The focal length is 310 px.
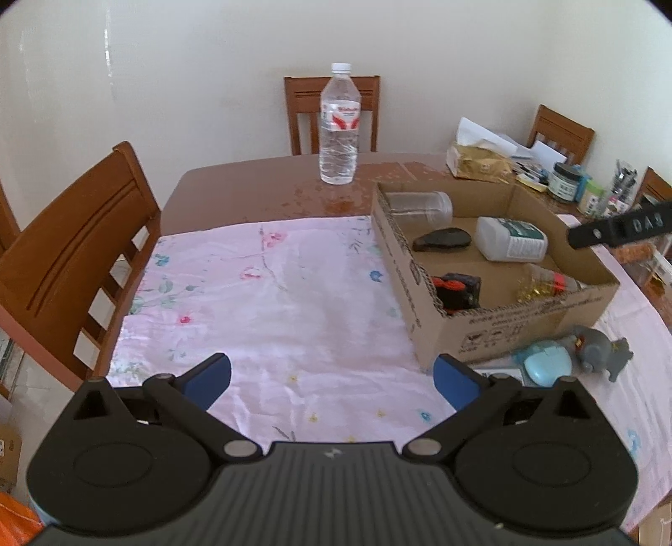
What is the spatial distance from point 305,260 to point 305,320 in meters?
0.09

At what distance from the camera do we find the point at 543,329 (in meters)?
0.25

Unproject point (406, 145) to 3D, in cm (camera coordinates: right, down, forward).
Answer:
(33.8, -62.7, 130.5)

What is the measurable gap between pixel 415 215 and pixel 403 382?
0.731 feet

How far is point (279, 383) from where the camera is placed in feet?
0.82

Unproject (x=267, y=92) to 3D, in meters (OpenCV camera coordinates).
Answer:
(-0.255, -0.744, 1.046)

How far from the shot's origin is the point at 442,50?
3.316ft

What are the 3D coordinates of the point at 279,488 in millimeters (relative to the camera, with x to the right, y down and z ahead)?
(-10, 37, 47)

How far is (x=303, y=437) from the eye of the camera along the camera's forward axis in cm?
21.6

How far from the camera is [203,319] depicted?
11.86 inches

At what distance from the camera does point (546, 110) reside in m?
1.11

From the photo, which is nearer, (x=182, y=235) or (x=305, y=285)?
(x=305, y=285)

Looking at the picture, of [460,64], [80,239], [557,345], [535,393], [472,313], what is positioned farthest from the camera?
[460,64]

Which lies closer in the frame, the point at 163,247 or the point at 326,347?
the point at 326,347

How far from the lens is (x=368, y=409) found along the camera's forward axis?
0.24 metres

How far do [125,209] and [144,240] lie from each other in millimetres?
77

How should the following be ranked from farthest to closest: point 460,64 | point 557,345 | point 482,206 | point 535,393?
point 460,64, point 482,206, point 557,345, point 535,393

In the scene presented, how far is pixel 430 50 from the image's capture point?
101.0cm

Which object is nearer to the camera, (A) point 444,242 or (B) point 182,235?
(A) point 444,242

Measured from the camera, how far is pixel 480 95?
116.7cm

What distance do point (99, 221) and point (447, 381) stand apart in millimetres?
501

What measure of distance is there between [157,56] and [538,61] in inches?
68.88

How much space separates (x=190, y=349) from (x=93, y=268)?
0.800 ft
